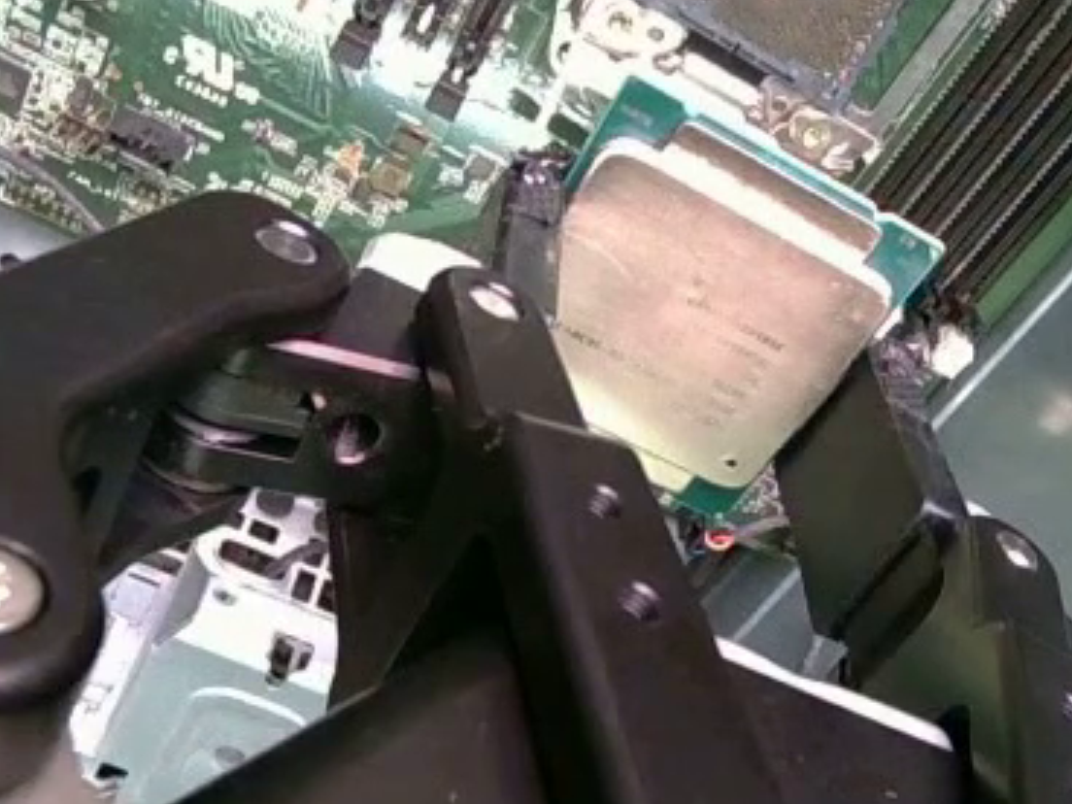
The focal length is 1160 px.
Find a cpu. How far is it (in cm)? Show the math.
Pixel: (709, 298)
Edge pixels: (560, 223), (833, 385)
Apparent size = sqrt((833 - 560)^2 + (385 - 223)^2) = 317 px
Actual size: about 4.2 cm
Depth = focal length * actual size / apparent size = 1160 * 4.2 / 317 = 15.4 cm
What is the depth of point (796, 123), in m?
0.241
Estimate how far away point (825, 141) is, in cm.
24.4
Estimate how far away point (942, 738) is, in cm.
9.6
